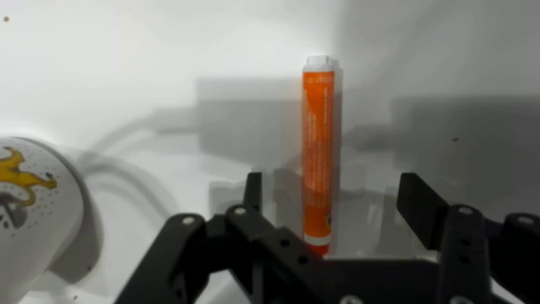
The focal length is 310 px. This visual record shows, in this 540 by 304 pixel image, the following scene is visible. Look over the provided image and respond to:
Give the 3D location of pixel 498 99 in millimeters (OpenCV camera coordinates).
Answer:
(123, -29, 170)

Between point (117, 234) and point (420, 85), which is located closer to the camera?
point (420, 85)

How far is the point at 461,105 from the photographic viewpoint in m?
0.170

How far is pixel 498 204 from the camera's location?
188 millimetres

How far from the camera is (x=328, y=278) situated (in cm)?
7.6

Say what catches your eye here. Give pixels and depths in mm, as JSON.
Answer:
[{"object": "marker", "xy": [318, 139], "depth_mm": 161}]

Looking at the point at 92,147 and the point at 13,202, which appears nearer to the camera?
the point at 13,202

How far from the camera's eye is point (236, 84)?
16.6cm

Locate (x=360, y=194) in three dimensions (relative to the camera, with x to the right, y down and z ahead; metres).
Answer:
(0.053, 0.025, 0.186)

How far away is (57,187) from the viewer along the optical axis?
6.30 inches

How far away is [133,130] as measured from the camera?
17.4cm

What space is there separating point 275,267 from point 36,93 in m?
0.166

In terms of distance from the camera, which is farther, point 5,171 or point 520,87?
point 520,87

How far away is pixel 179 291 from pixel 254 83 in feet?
0.367

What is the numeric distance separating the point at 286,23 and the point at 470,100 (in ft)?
0.356

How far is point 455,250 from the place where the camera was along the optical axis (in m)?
0.090

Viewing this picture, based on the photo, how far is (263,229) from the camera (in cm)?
10.6

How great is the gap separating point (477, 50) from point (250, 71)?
11.9cm
